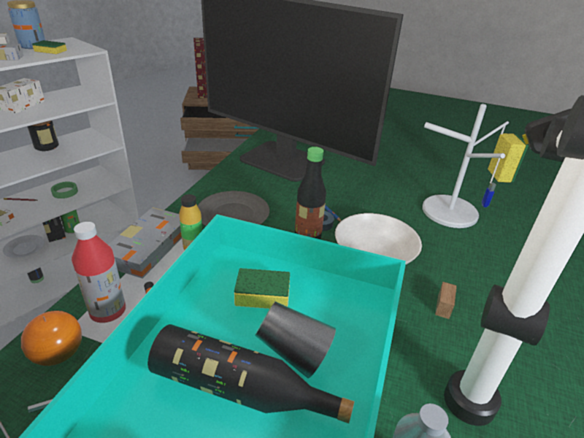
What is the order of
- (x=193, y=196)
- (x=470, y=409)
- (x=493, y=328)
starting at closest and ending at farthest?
1. (x=493, y=328)
2. (x=470, y=409)
3. (x=193, y=196)

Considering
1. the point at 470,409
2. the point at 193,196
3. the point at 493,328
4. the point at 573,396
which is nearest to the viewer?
the point at 493,328

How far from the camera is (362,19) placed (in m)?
0.954

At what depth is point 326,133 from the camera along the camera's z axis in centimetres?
114.6

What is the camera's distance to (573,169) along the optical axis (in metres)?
0.409

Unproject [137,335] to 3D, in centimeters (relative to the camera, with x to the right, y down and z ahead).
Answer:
(-25.3, 19.0, 69.5)

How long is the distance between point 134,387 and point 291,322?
259 mm

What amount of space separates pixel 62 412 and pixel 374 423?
40.8 cm

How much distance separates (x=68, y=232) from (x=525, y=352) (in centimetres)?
172.2

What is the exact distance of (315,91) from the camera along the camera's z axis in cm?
110.6

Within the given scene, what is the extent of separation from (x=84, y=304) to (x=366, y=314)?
0.521 m

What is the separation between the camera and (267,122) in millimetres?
1245

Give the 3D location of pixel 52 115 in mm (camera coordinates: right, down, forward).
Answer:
(-818, -353, 1454)

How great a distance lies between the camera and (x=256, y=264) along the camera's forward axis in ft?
2.919

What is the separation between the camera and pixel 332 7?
0.981m

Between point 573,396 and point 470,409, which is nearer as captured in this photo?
point 470,409

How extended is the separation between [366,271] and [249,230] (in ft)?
0.834

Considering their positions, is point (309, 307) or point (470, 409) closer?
point (470, 409)

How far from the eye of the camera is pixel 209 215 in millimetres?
1019

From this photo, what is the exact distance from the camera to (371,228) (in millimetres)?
993

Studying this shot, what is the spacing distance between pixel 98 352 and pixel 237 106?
0.865 metres

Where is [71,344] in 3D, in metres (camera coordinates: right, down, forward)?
(-0.339, 0.194, 0.654)
